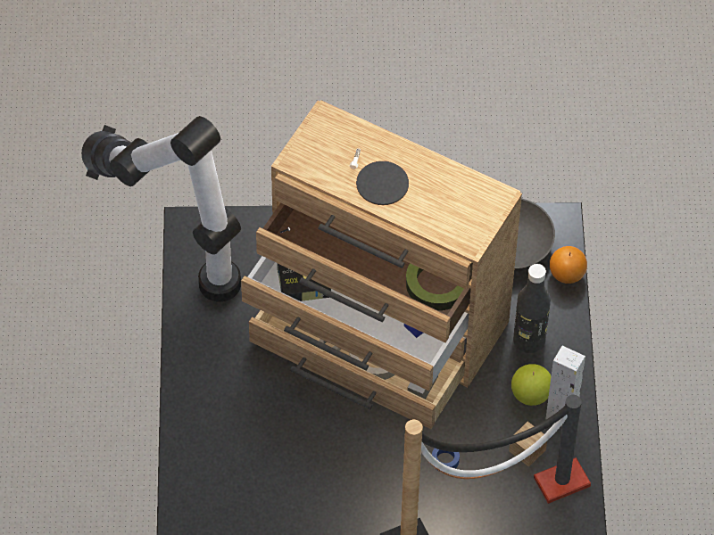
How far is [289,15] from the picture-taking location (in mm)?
6720

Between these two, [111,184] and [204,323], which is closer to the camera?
[204,323]

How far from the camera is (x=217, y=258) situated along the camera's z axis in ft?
16.92

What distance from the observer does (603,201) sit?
6.43 metres

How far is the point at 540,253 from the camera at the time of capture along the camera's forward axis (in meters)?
5.30

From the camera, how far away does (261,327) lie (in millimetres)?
5133

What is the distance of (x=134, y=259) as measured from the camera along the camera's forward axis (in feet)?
20.78

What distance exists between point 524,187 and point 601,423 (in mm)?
638

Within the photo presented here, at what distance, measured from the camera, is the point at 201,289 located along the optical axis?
17.231ft

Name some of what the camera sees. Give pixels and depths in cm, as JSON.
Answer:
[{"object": "coaster", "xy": [382, 183], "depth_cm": 489.4}]

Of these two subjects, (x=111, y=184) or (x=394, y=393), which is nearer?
(x=394, y=393)

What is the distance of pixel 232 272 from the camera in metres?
5.25

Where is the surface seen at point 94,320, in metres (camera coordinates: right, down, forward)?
(-0.581, 0.117, 6.245)

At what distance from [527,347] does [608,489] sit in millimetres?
927

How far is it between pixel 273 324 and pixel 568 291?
55.5cm

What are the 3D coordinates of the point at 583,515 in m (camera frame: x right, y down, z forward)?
(0.402, 0.442, 5.017)

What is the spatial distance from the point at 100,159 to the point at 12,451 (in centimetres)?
114.5

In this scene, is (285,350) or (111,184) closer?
(285,350)
